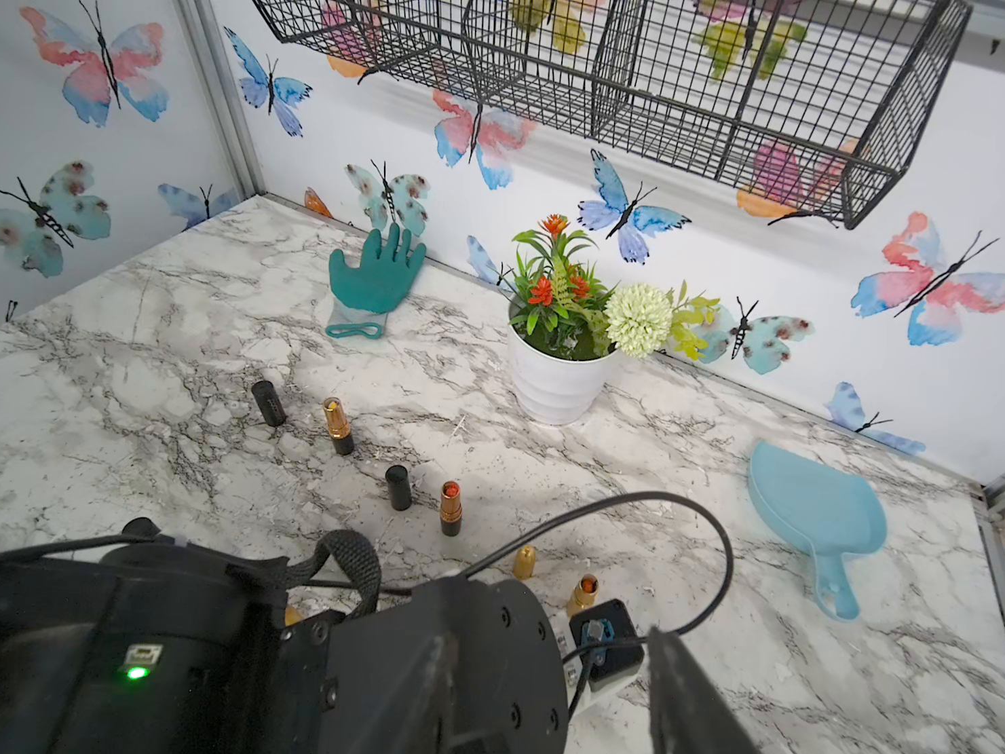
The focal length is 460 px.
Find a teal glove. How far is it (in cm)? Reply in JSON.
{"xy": [374, 286], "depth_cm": 62.2}
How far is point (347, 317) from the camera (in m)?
0.59
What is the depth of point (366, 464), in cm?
46.4
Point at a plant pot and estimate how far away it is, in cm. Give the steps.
Position in the image: (556, 385)
Edges: (511, 370), (600, 392)
Apparent size = sqrt((600 - 511)^2 + (392 - 370)^2) = 92 px
Real size ≈ 9.6 cm
Depth = focal length * real size / apparent size = 460 * 9.6 / 92 = 48.0 cm
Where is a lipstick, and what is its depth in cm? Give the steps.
Position in the image: (338, 425)
Edges: (332, 397), (345, 455)
Apparent size = sqrt((345 - 332)^2 + (455 - 397)^2) = 59 px
Real size ≈ 6.0 cm
Depth = focal length * real size / apparent size = 460 * 6.0 / 59 = 46.8 cm
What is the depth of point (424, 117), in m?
0.60
